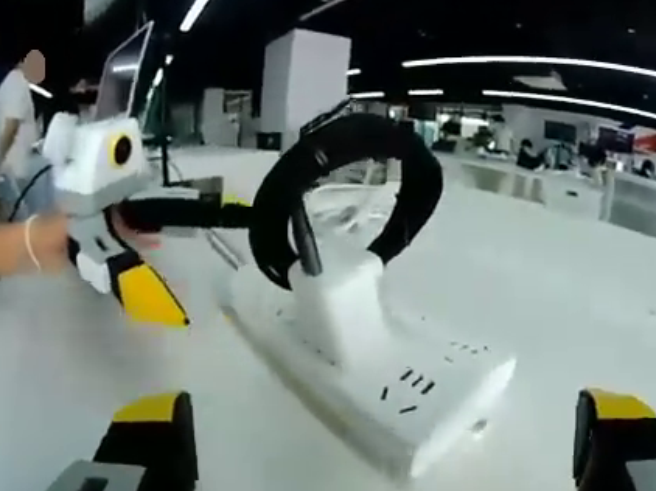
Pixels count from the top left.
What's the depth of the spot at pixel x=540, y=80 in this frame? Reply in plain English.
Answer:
The z-distance from the camera to the spot at pixel x=540, y=80 is 3947 millimetres.
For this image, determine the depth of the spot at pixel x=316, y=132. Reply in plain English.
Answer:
The range from the camera to the spot at pixel x=316, y=132 is 130 millimetres.
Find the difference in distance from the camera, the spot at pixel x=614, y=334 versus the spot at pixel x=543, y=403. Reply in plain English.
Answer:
The spot at pixel x=614, y=334 is farther from the camera than the spot at pixel x=543, y=403 by 51 millimetres.
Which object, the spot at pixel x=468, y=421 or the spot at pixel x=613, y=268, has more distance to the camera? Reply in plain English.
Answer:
Of the spot at pixel x=468, y=421 and the spot at pixel x=613, y=268, the camera is farther from the spot at pixel x=613, y=268.
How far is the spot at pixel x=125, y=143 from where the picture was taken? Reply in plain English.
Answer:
Measured from the camera, the spot at pixel x=125, y=143 is 213 millimetres away.
